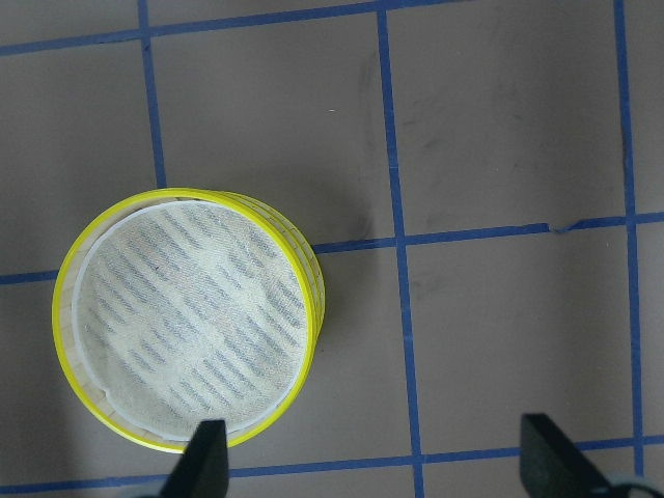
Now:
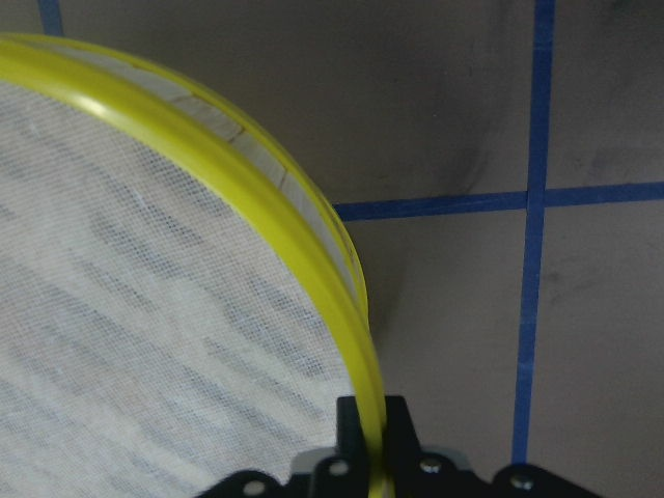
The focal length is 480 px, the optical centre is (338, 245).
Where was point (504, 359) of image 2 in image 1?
[395, 333]
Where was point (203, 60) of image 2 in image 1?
[230, 178]
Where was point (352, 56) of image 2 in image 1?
[301, 174]
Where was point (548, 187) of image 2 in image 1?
[406, 234]
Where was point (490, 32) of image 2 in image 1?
[367, 161]
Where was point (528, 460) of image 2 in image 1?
[418, 400]
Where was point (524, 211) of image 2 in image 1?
[395, 247]
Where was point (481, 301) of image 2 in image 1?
[378, 298]
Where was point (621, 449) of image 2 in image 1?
[475, 394]
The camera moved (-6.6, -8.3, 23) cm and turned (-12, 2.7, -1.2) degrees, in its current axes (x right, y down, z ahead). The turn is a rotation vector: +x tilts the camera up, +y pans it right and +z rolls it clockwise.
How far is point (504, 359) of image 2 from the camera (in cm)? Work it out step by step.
Same point in image 1: (395, 333)
Lens distortion: small
With the camera's turn undone = (395, 333) rotated by (12, -2.7, 1.2) degrees = (371, 232)
Shift in x = 371 - 504 = -133 px
Pixels from centre = 371 - 338 = 33 px
Depth = (focal length · move right - pixels from centre · move ahead) / shift = (480 · (-6.6) - 33 · 23) / (-133) = (-3168 - 759) / (-133) = -3927 / (-133) = 29.5 cm
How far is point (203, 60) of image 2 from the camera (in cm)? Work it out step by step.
Same point in image 1: (230, 178)
Lens distortion: small
With the camera's turn undone = (230, 178) rotated by (12, -2.7, 1.2) degrees = (202, 67)
Shift in y = 67 - 60 = 7 px, too small to triangulate
Estimated depth ≈ 24.0 cm
